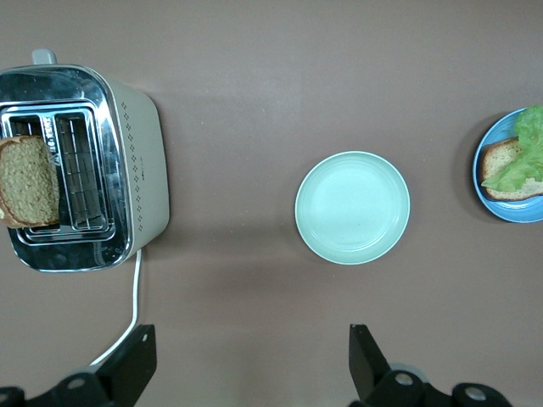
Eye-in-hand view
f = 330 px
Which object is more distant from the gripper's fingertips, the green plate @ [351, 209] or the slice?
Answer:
the green plate
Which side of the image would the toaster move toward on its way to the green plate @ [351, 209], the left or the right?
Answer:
right
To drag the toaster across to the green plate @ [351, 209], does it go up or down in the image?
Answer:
down
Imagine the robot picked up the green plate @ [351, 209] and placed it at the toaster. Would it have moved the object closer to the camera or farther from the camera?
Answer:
closer
